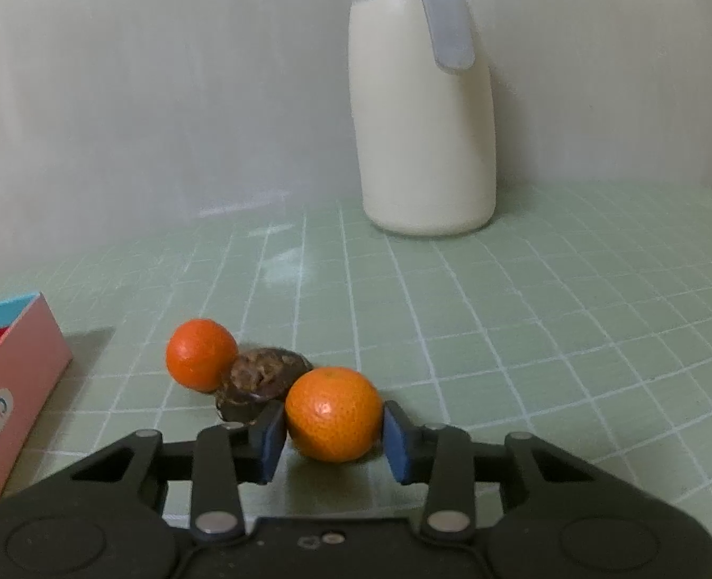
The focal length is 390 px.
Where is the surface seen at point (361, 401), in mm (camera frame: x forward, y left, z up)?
(129, -2, -38)

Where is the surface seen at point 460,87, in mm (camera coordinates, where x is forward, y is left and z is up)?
(268, -82, 156)

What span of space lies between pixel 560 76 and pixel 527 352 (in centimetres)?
37.5

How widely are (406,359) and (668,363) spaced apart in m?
0.157

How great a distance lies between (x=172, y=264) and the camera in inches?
14.26

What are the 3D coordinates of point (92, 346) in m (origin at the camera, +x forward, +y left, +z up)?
(0.252, 0.201, -0.041)

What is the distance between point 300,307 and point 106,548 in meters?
0.228

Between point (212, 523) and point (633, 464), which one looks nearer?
point (212, 523)

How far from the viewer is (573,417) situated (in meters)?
0.156

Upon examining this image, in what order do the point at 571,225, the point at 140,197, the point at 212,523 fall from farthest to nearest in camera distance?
the point at 140,197, the point at 571,225, the point at 212,523

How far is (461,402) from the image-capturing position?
0.177m

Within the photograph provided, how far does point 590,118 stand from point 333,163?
0.333 metres

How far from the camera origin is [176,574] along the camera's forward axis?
0.040 metres

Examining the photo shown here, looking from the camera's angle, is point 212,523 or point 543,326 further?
point 543,326

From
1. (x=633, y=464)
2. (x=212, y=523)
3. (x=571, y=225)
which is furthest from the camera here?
(x=571, y=225)

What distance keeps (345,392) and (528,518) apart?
84mm

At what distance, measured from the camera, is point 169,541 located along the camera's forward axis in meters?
0.045

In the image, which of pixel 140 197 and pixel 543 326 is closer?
pixel 543 326

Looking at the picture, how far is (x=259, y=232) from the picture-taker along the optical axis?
40.3cm

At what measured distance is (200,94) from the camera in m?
0.382

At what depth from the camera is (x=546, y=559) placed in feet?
0.139

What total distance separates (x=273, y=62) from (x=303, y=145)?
4.02 inches

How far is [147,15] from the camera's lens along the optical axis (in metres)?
0.325
